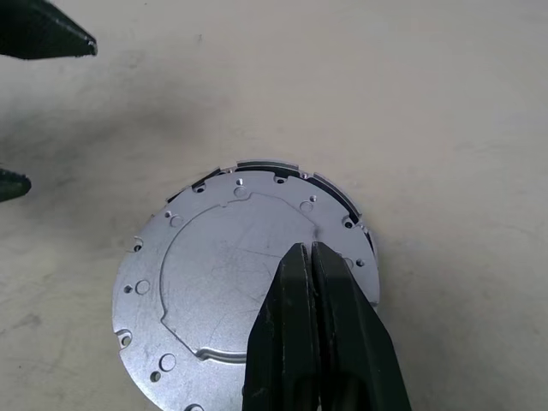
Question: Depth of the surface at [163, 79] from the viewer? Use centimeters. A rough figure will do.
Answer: ~22 centimeters

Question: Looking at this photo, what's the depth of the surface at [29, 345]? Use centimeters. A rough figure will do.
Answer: ~14 centimeters

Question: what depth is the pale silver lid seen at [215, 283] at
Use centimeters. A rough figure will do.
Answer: ~11 centimeters

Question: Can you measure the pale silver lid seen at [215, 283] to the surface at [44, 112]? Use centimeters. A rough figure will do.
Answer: ~18 centimeters

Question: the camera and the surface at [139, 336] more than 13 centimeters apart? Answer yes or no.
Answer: No

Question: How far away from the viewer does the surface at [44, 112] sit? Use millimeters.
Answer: ~214 millimeters

